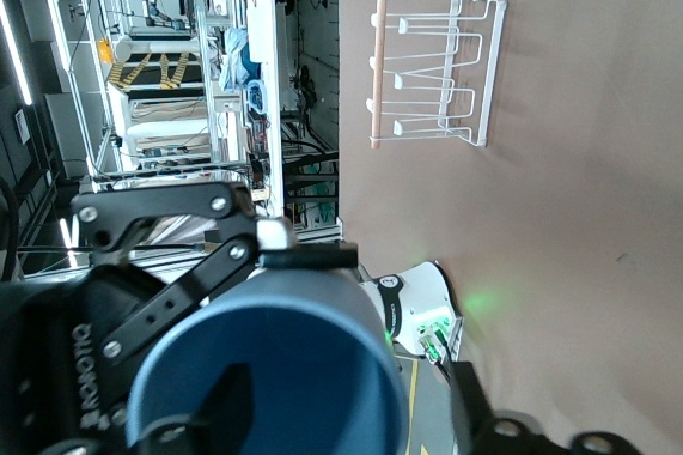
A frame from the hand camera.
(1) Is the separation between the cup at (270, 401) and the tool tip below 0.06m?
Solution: yes
